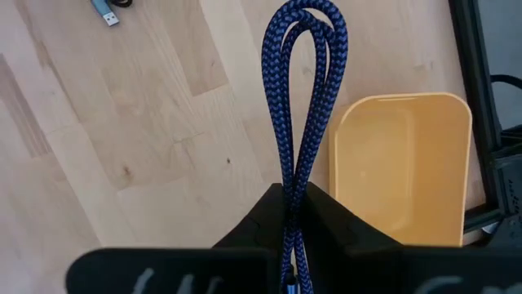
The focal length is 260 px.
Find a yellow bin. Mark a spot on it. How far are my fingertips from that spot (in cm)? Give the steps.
Where the fingertips would meet: at (285, 192), depth ≈ 10.9 cm
Yellow bin: at (404, 167), depth ≈ 36.2 cm
Ahead = object depth - fingertip depth = 36.2 - 10.9 = 25.3 cm
Right of the fingertips ≈ 18.9 cm
Down from the fingertips ≈ 1.0 cm
Straight-line distance = √(ahead² + right² + down²) = √(25.3² + 18.9² + 1.0²) = 31.6 cm
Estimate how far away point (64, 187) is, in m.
0.334
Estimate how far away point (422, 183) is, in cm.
34.3
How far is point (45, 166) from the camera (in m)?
0.328
